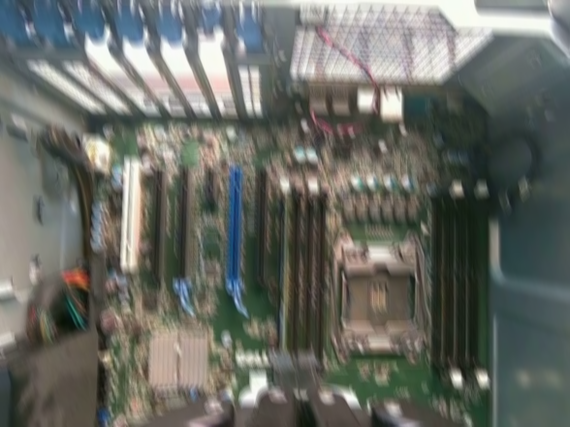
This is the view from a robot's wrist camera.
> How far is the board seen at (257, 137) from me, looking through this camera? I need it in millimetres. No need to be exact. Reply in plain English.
315 millimeters.
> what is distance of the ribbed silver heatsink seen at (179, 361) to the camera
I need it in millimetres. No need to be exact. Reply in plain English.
The camera is 293 millimeters from the ribbed silver heatsink seen at (179, 361).
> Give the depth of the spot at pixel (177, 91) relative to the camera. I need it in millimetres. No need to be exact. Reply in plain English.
257 millimeters or so.
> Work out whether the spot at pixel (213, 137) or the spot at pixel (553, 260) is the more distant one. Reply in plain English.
The more distant is the spot at pixel (213, 137).
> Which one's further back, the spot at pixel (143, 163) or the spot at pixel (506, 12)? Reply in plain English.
The spot at pixel (143, 163) is deeper.
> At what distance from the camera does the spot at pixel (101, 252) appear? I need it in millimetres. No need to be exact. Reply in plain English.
Roughly 301 millimeters from the viewpoint.
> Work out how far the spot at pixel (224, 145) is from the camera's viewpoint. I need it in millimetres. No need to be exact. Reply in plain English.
Close to 313 millimeters.
